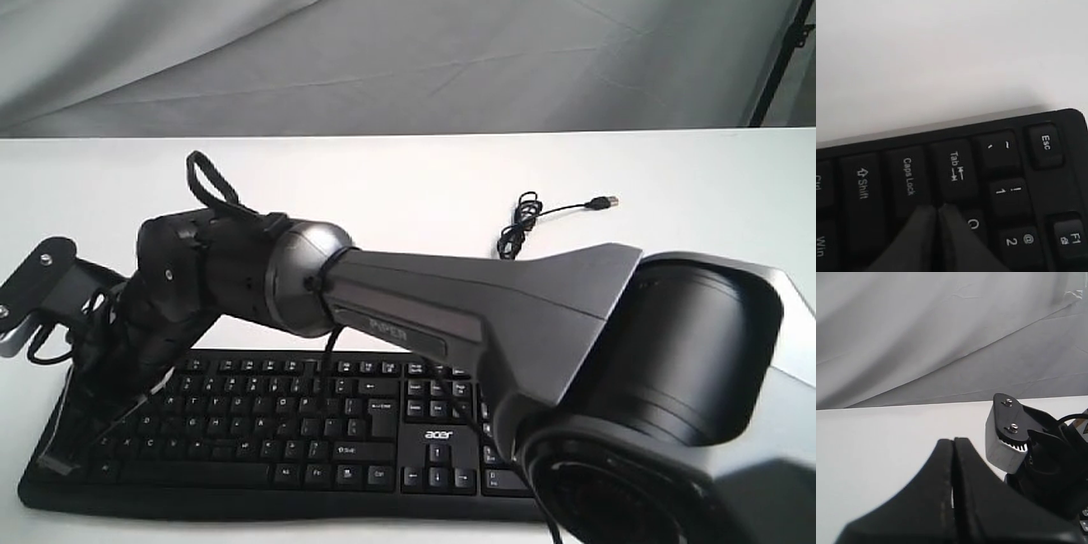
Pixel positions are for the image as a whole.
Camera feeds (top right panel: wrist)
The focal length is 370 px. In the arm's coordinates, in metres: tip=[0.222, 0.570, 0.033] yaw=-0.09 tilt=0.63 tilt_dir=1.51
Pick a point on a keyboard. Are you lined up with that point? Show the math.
Keyboard: pixel (819, 185)
Where the gripper would land if lowered straight down: (935, 252)
Offset right in the image ≈ -0.048 m
Offset up in the image ≈ 0.026 m
Image right, in the arm's axes = (cos(yaw), sin(yaw)) = (cos(-0.09), sin(-0.09)) = (0.996, -0.090)
Image up, in the arm's axes = (-sin(yaw), cos(yaw)) = (0.090, 0.996)
Move = offset right × image right + offset up × image up = -0.048 × (0.996, -0.090) + 0.026 × (0.090, 0.996) = (-0.045, 0.030) m
Goal = tip + move = (0.222, 0.570) + (-0.045, 0.030) = (0.177, 0.600) m
Length of the move = √((-0.045)² + 0.030²) = 0.054 m
Lined up (within 0.02 m)? 0.054 ≥ 0.02, so no
